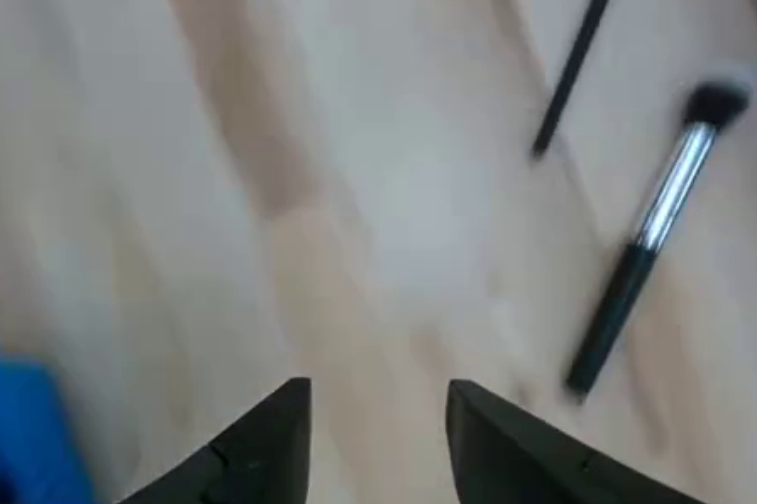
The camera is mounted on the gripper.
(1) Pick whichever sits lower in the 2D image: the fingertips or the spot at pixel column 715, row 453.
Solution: the spot at pixel column 715, row 453
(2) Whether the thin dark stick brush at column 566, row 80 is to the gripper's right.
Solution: yes
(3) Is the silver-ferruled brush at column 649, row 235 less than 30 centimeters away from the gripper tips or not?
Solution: yes
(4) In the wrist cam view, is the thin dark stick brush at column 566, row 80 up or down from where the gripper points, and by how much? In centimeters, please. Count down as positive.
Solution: -6.4
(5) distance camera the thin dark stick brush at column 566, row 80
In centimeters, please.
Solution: 22.0
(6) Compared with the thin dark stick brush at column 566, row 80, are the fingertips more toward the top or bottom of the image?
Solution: bottom
